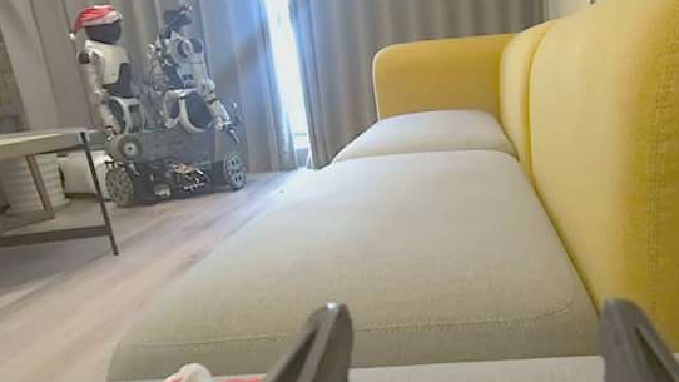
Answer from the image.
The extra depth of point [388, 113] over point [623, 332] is 299 centimeters.
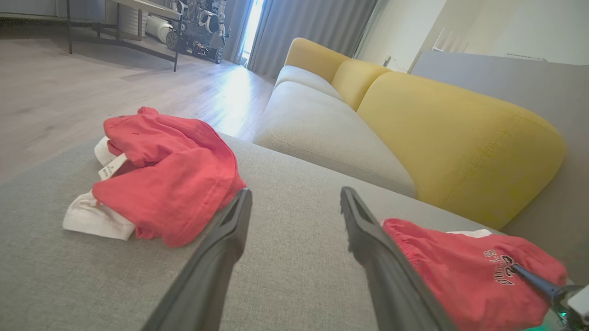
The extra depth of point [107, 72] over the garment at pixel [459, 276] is 117 centimeters.
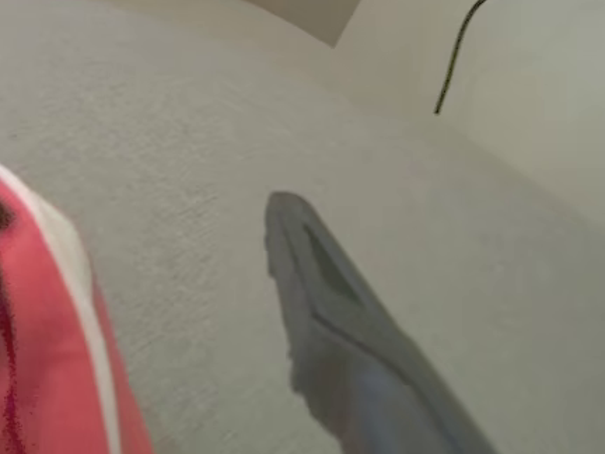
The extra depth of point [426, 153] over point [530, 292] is 8 centimeters.
